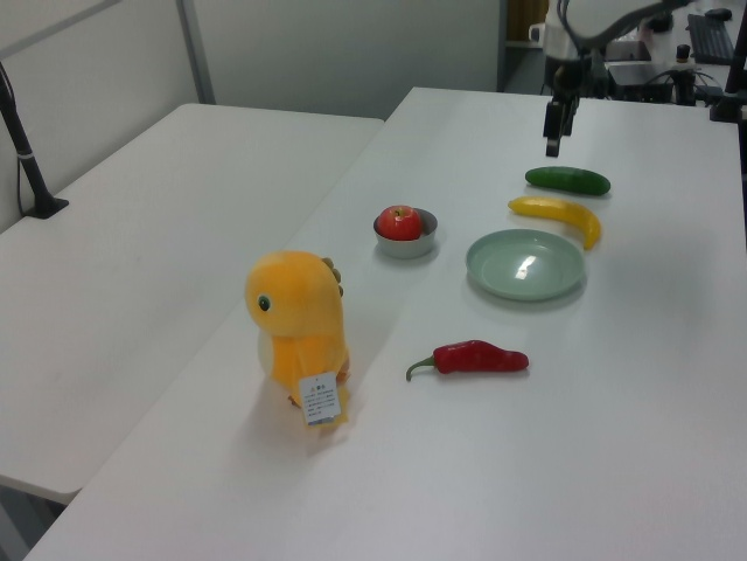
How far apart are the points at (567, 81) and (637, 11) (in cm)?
22.1
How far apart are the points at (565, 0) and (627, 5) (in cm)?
9.7
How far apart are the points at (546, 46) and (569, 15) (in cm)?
14.9
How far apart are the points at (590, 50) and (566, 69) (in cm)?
4.5
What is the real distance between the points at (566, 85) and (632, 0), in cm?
23.2
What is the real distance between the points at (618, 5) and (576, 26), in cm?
6.4
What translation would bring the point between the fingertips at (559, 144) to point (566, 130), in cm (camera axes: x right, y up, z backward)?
2.0, 3.1, -2.5
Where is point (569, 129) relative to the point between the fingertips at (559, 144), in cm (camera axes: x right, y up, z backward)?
2.3, 3.2, -2.2
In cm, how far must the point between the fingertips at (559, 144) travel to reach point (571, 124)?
4.9
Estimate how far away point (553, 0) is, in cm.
111.9
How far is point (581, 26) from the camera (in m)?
1.010
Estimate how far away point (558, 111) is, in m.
1.181
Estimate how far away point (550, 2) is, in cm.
113.4
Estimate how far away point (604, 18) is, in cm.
98.8
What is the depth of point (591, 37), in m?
1.015
